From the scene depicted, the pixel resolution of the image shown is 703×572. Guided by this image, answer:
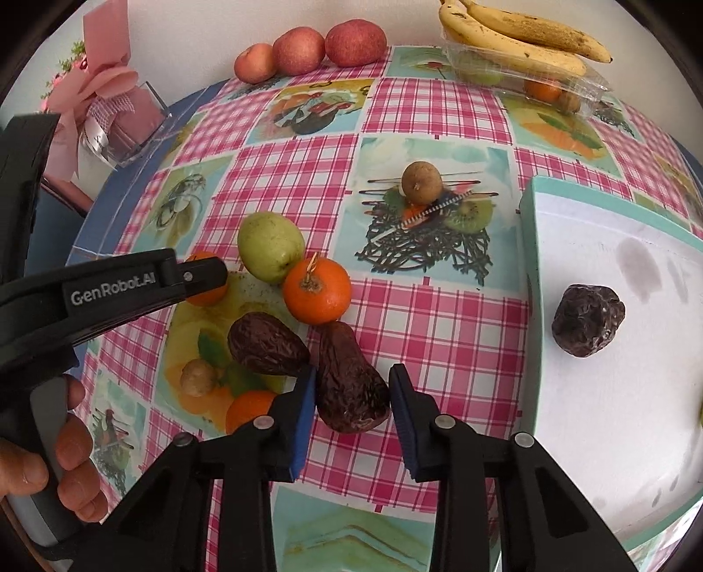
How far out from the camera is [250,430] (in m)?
0.068

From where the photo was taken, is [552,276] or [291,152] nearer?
[552,276]

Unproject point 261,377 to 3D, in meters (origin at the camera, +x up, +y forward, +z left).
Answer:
(-0.044, 0.147, 0.052)

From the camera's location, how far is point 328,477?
4.78 inches

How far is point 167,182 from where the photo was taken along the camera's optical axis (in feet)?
0.791

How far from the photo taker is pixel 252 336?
126 millimetres

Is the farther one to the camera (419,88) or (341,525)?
(419,88)

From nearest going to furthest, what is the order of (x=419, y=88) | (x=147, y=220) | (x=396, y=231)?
(x=396, y=231) < (x=419, y=88) < (x=147, y=220)

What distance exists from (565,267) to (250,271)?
0.606ft

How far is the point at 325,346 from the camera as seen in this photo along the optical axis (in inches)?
4.56

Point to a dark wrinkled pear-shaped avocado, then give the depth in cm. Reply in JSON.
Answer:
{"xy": [352, 383], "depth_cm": 10.1}

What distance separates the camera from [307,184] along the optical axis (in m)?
0.182

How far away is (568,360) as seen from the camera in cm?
10.8

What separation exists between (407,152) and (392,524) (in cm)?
23.5

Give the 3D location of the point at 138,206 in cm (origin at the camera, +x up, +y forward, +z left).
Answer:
(12.2, 24.9, 27.1)

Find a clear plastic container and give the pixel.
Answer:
[527, 77]

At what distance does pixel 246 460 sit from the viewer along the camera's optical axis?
56 mm

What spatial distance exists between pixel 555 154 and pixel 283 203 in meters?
0.217

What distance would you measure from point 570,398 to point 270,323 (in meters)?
0.166
